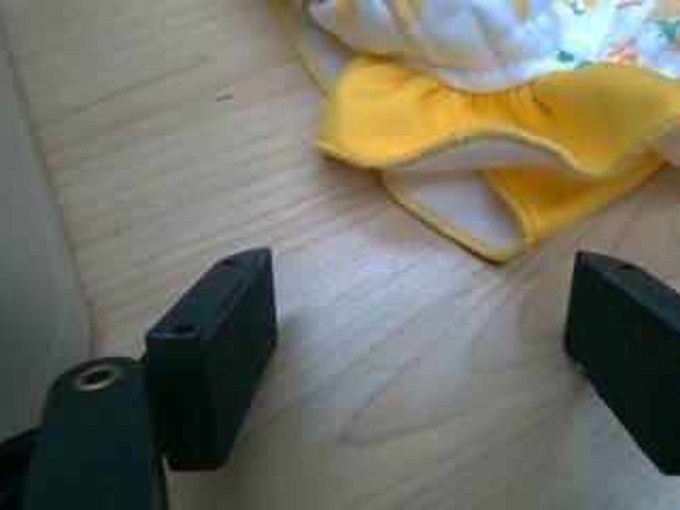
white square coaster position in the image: No white square coaster in this image.
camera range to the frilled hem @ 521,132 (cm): 10
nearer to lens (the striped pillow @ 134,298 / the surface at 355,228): Not in frame.
